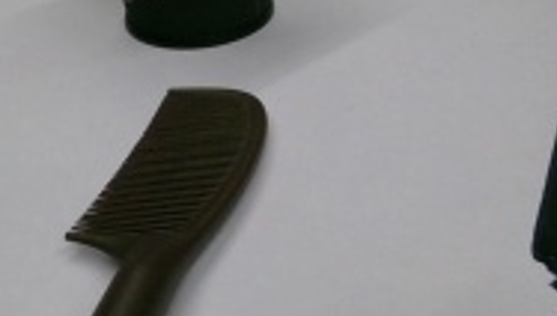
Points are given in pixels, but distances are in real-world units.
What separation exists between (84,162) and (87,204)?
0.03m

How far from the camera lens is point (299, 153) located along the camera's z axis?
0.25 metres

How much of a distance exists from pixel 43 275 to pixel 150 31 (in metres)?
0.16

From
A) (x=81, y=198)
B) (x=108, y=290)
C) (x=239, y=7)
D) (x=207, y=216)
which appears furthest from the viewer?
(x=239, y=7)

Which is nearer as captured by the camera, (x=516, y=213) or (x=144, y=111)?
(x=516, y=213)

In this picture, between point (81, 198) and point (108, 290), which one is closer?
point (108, 290)

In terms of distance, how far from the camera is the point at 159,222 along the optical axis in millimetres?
209

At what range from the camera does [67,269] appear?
0.671 ft

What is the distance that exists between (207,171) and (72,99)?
3.61 inches

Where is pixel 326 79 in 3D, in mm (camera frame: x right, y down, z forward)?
(20, -36, 298)

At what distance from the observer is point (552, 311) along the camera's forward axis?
19.6cm

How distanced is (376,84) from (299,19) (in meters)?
0.07

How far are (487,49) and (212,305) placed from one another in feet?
0.63

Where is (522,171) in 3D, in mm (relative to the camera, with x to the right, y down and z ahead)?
(85, 4, 246)

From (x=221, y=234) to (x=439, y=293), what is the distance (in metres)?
0.07

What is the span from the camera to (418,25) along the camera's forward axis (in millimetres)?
337

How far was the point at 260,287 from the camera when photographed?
201 millimetres

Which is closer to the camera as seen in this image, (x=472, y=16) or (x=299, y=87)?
(x=299, y=87)

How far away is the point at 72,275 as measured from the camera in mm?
202

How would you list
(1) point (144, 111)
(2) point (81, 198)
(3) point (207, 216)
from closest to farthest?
(3) point (207, 216), (2) point (81, 198), (1) point (144, 111)

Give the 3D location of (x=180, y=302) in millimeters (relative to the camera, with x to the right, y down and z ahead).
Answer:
(-30, 44, 195)

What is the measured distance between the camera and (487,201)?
0.23 m

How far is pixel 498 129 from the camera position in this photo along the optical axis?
10.44 inches
